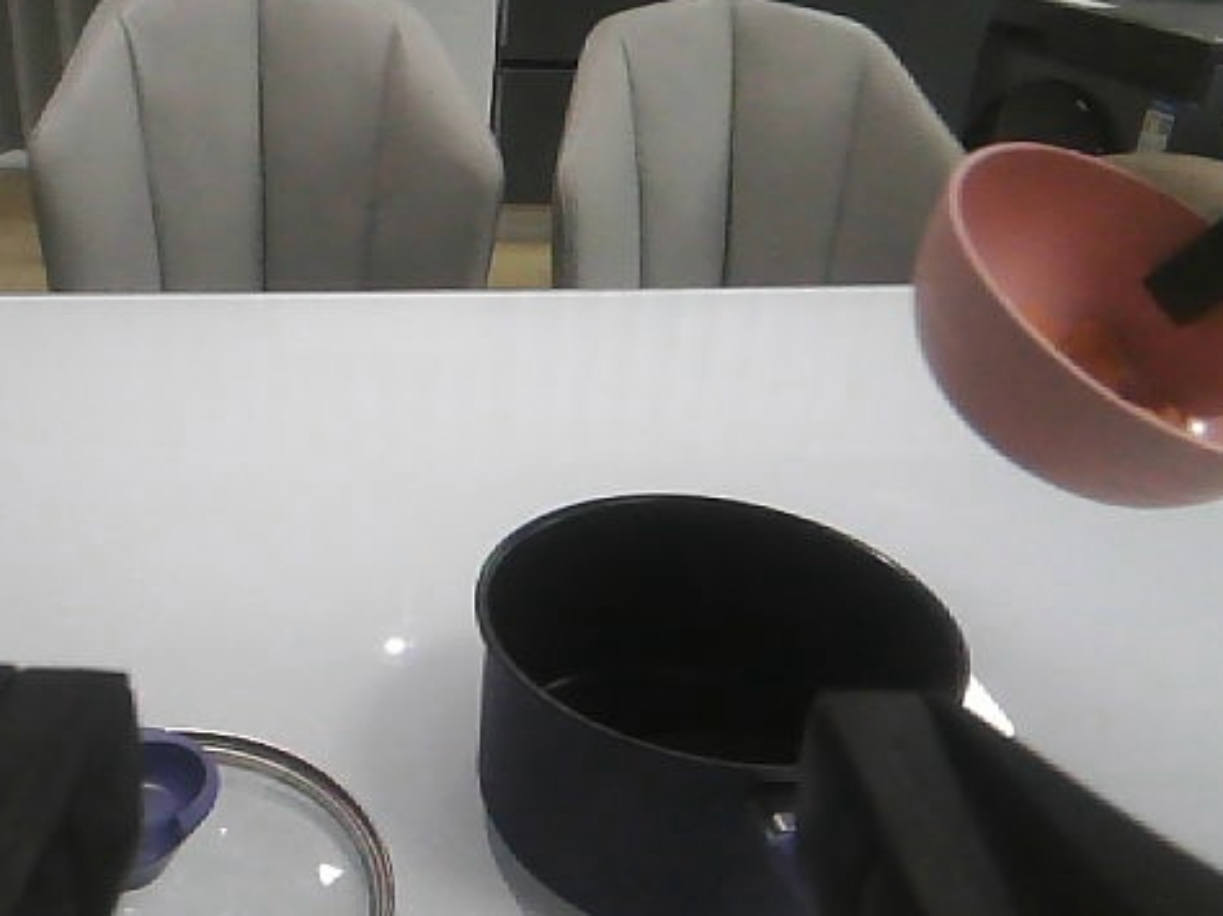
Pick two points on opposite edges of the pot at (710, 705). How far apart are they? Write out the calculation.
Actual size ≈ 17.2 cm
Edges: (558, 895), (795, 517)
Apparent size = sqrt((795 - 558)^2 + (895 - 517)^2) = 446 px
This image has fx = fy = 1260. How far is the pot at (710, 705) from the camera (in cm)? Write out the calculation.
Depth = focal length * actual size / apparent size = 1260 * 17.2 / 446 = 48.6 cm
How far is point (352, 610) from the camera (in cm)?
58.5
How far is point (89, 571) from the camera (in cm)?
60.3
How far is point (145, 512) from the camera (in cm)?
65.5
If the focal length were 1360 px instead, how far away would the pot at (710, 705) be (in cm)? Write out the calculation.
Depth = focal length * actual size / apparent size = 1360 * 17.2 / 446 = 52.4 cm
